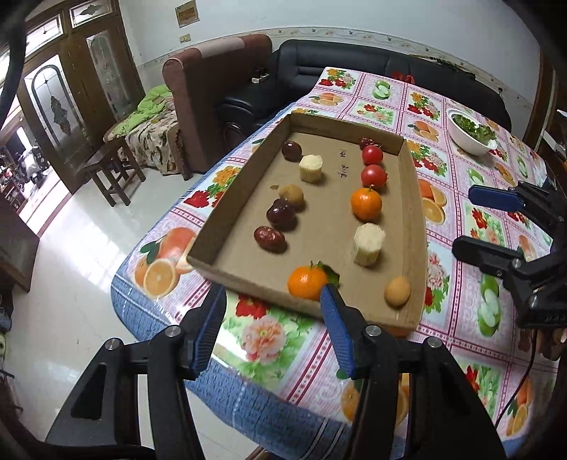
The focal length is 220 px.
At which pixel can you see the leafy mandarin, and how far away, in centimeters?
(307, 283), 16.4 centimeters

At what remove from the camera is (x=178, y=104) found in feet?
3.56

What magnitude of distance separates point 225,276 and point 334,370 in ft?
0.39

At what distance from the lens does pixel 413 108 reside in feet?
1.32

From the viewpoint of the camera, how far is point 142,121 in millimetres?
1593

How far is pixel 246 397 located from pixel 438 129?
610mm

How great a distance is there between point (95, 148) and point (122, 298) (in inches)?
119.17

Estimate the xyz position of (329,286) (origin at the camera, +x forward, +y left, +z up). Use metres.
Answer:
(0.112, -0.031, -0.029)

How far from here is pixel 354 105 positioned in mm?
429

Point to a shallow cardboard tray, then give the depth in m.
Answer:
[415, 219], 0.206 m

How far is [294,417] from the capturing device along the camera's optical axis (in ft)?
0.41

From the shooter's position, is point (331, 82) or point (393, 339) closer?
point (393, 339)

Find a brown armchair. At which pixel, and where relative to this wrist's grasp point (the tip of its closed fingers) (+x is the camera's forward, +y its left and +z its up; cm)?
[213,81], offset (96.1, 37.1, 97.5)

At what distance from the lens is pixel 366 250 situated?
0.18 meters

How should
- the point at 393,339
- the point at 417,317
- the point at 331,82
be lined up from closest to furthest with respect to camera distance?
the point at 393,339 < the point at 417,317 < the point at 331,82

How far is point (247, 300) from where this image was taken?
191mm

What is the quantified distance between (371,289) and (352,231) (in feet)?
0.22

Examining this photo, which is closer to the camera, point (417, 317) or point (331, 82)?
point (417, 317)

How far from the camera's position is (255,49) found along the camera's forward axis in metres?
1.21

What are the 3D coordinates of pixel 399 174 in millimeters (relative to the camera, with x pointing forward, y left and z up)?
(282, -191, 87)
